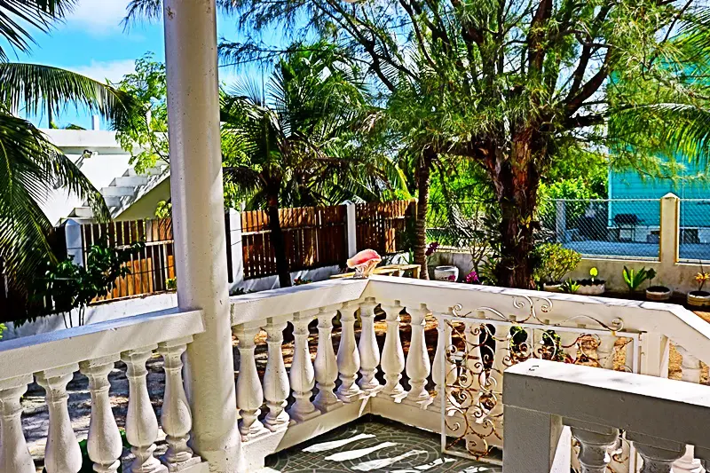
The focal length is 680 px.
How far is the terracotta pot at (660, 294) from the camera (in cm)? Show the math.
Edge pixels: (645, 293), (672, 293)
Actual span: about 38.7 cm
Span in pixels = 672 - 645 = 27 px
Depth = focal length * actual span / span in pixels = 680 * 38.7 / 27 = 974.7 cm
